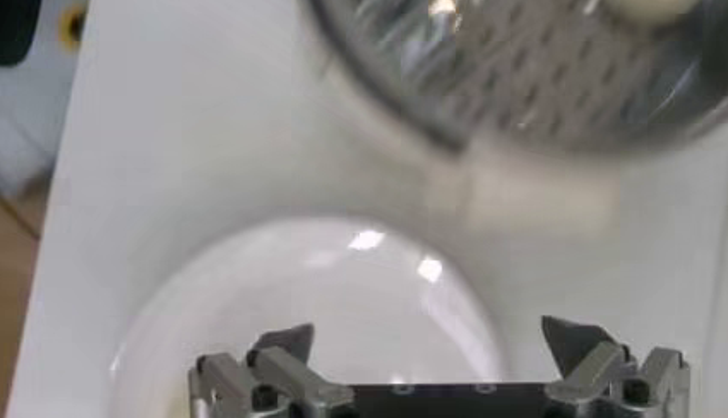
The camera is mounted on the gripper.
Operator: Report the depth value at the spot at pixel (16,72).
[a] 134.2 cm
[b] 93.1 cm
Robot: [b]
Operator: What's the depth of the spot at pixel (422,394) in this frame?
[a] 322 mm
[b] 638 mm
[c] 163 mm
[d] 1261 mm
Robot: [c]
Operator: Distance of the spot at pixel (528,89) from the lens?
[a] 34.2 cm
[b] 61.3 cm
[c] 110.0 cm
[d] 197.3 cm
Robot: [a]
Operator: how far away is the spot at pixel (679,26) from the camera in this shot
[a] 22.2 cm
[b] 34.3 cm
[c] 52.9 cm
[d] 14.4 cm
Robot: [b]
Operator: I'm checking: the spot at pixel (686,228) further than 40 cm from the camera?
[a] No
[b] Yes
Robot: [b]
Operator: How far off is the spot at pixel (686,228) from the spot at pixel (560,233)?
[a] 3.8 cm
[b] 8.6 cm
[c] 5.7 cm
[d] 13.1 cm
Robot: [d]
